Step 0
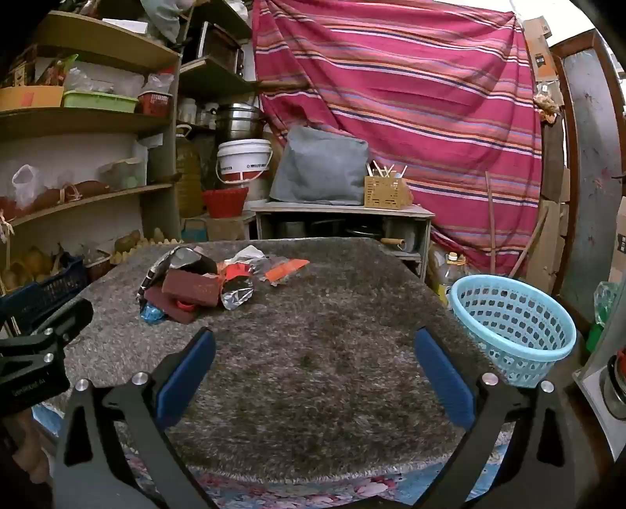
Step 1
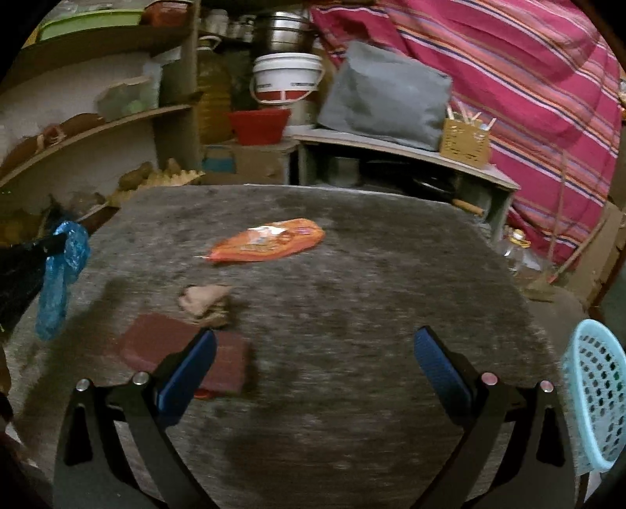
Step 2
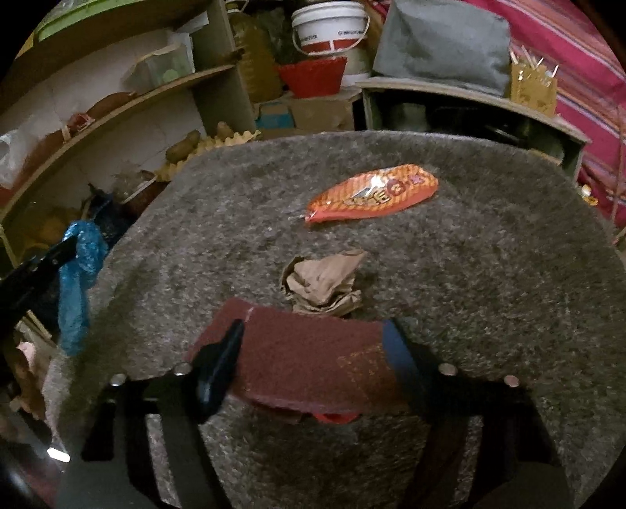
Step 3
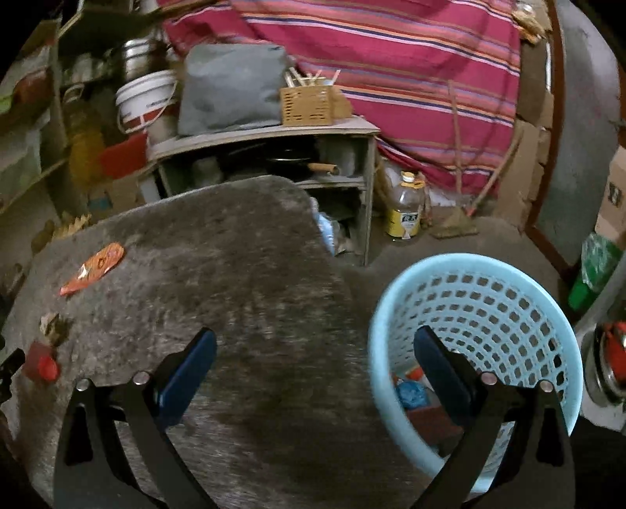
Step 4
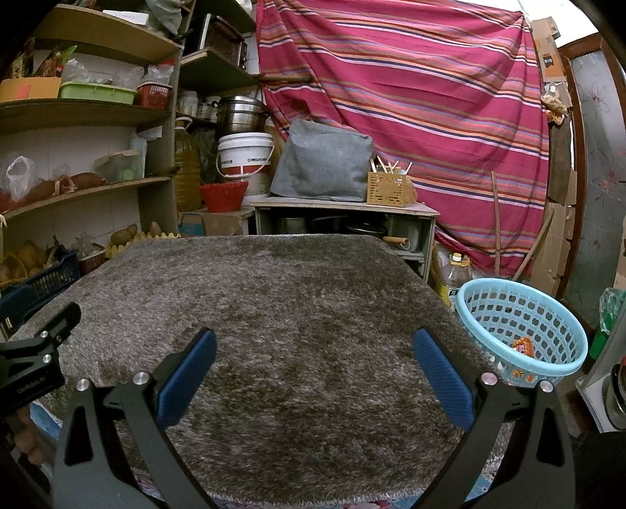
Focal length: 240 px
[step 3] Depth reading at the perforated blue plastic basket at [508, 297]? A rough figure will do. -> In camera coordinates, the perforated blue plastic basket at [508, 297] has a depth of 0.23m.
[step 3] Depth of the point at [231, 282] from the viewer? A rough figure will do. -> The z-distance from the camera to the point at [231, 282] is 0.24m.
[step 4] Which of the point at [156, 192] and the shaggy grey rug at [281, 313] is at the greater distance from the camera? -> Between the shaggy grey rug at [281, 313] and the point at [156, 192], the one that lies farther from the camera is the point at [156, 192].
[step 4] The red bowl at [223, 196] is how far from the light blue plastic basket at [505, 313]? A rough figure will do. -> Between the light blue plastic basket at [505, 313] and the red bowl at [223, 196], the distance is 1.05m.
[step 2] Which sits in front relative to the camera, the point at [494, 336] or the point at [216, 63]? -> Of the point at [494, 336] and the point at [216, 63], nearest the camera position is the point at [494, 336].
